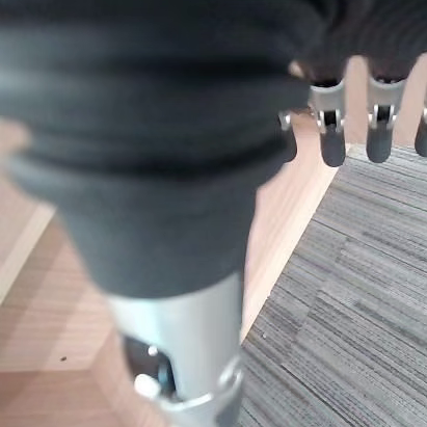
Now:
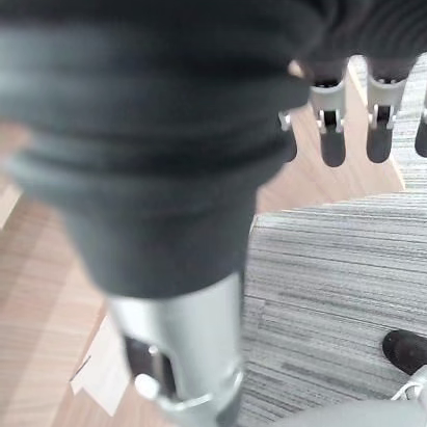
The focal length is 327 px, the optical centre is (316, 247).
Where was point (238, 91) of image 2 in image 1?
on the gripper
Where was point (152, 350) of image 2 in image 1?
on the gripper
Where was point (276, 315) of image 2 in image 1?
[356, 254]
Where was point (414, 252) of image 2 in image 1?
out of view
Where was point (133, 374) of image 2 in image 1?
on the gripper
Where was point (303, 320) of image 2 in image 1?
[383, 268]
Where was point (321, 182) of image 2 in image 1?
out of view
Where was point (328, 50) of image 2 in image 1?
on the gripper
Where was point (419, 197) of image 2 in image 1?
out of view
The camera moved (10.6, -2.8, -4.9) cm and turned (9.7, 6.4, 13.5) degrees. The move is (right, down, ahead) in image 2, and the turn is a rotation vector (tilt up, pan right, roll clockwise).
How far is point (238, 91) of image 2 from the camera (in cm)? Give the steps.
Match in image 1: it moves with the camera, so can't triangulate
Estimated depth ≈ 5.3 cm
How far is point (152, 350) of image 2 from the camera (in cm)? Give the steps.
Match in image 1: it moves with the camera, so can't triangulate
Estimated depth ≈ 7.3 cm
